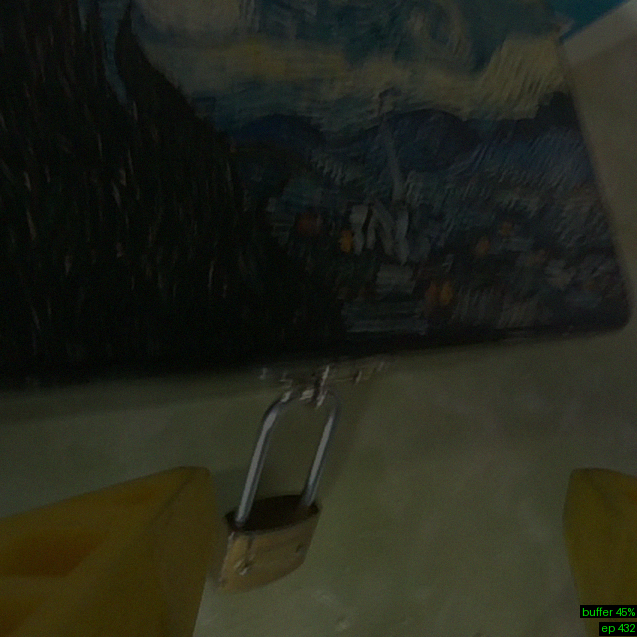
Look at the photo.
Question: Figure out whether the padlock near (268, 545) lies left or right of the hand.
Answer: left

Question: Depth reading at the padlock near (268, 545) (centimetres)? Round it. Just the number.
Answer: 17

